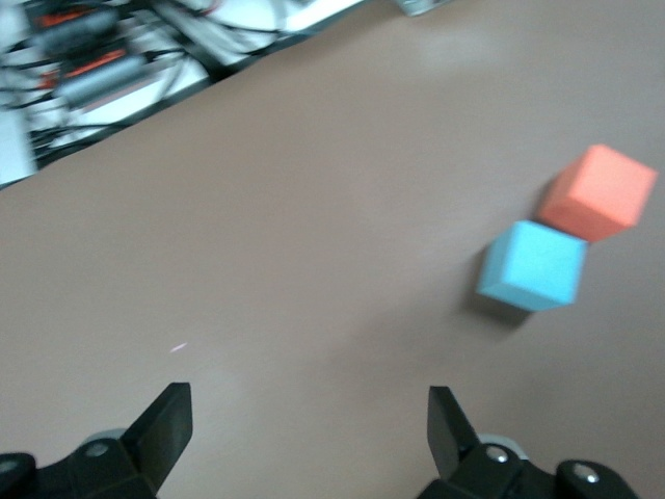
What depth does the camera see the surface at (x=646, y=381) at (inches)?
Depth: 15 inches.
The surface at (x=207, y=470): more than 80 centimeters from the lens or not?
no
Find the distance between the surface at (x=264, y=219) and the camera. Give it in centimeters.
42 centimeters.
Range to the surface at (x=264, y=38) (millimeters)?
It's 478 millimeters away.
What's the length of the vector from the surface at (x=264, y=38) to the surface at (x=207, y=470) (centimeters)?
Estimated: 47 centimeters.
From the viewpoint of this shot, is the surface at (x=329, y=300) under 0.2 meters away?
no
